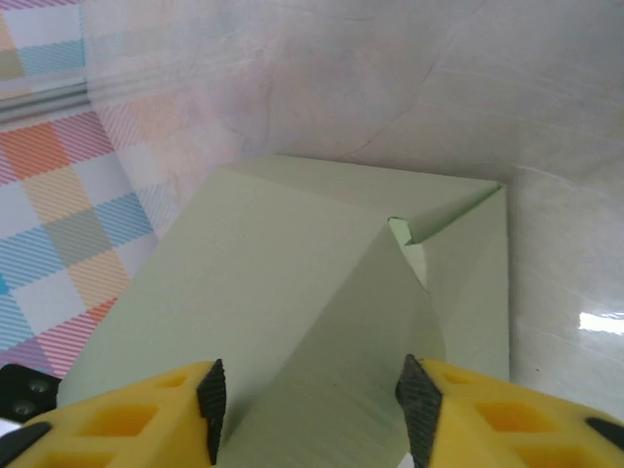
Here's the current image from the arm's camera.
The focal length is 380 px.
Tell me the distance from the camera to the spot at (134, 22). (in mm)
Around 334 millimetres.
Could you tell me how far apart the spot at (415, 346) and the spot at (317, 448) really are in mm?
Around 39 millimetres.
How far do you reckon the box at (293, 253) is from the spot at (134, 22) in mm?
Around 321 millimetres.
